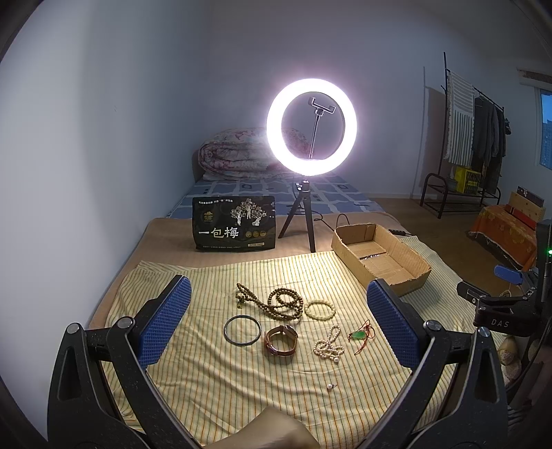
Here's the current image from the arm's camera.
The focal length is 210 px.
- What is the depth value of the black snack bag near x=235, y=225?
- The black snack bag near x=235, y=225 sits about 57.9 centimetres away.
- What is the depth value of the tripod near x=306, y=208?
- The tripod near x=306, y=208 sits about 59.6 centimetres away.
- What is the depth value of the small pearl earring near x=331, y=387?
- The small pearl earring near x=331, y=387 sits about 24.5 centimetres away.
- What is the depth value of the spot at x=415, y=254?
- The spot at x=415, y=254 sits about 47.2 centimetres away.
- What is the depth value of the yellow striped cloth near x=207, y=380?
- The yellow striped cloth near x=207, y=380 sits about 25.1 centimetres away.
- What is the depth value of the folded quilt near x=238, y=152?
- The folded quilt near x=238, y=152 sits about 126.4 centimetres away.
